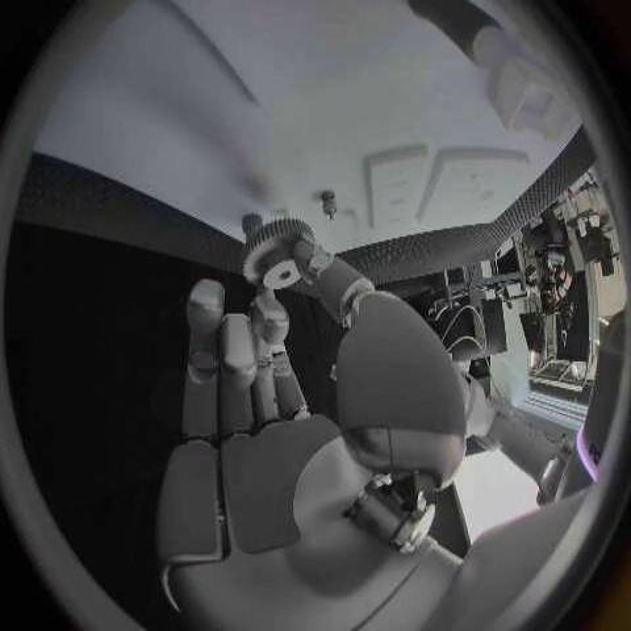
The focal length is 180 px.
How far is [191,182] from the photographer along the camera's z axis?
0.340ft

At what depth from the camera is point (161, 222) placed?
134 mm

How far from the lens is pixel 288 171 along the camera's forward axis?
12.1 centimetres

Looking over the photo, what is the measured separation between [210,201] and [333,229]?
0.483 feet

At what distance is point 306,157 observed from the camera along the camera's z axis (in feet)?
0.358

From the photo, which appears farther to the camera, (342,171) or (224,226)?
(224,226)

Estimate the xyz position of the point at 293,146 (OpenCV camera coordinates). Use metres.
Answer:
(-0.011, -0.091, 0.099)

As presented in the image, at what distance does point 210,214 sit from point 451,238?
1.296 ft

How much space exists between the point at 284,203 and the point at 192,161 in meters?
0.089

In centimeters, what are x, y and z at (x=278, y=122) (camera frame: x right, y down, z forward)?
(-1.9, -9.1, 8.1)

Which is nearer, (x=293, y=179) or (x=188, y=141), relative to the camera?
(x=188, y=141)

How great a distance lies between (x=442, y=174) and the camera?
0.384ft

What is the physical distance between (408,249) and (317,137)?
0.963 feet

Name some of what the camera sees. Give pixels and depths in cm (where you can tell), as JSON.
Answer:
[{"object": "short peg", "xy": [329, 200], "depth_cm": 14.9}, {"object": "board", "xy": [199, 92]}, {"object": "small toothed gear", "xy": [274, 251]}]

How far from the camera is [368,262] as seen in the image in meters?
0.373

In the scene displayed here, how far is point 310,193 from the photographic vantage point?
14.9cm

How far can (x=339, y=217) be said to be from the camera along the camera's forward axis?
0.193m

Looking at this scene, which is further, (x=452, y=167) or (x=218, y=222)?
(x=218, y=222)
